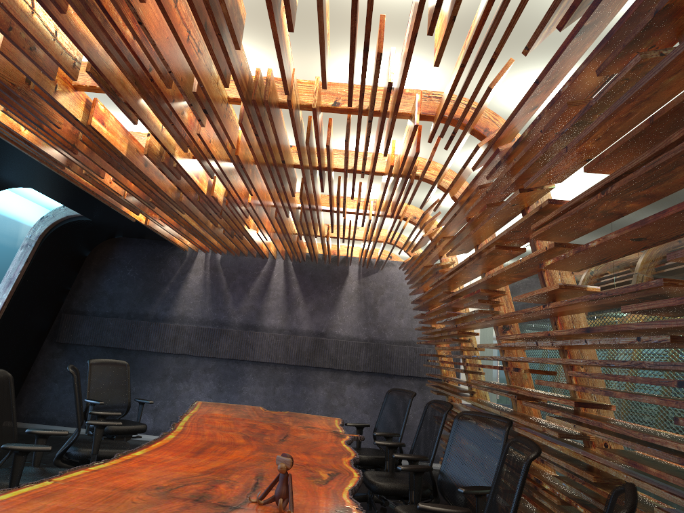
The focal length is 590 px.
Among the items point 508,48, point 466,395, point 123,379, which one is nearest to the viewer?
point 508,48

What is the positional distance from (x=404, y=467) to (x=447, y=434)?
211 inches

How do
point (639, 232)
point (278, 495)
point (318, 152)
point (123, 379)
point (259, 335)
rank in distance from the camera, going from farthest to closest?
point (259, 335), point (123, 379), point (318, 152), point (278, 495), point (639, 232)

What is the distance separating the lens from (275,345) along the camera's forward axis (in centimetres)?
981

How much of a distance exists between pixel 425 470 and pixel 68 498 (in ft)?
8.44

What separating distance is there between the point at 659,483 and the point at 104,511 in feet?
7.56

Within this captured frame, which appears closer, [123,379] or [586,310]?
[586,310]

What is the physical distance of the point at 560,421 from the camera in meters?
3.36

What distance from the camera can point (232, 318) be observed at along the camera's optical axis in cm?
989

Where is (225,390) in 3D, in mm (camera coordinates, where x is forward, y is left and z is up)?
(9726, 1829, -2061)

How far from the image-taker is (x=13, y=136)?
4461 millimetres

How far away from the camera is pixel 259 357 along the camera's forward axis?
9.78 meters

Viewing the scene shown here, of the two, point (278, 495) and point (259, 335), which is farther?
point (259, 335)

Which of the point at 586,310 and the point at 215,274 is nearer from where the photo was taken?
the point at 586,310

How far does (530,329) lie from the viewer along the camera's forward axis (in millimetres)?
7209

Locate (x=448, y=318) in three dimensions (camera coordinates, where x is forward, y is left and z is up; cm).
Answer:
(654, -114, -65)

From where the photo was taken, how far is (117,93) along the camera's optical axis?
135 inches

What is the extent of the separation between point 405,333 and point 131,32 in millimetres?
7798

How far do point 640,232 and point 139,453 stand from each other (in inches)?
132

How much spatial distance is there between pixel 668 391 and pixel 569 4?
2987mm

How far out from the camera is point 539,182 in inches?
121

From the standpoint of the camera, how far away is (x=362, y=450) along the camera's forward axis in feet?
22.0

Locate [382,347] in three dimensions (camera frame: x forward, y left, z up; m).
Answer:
(9.81, -0.65, -1.43)
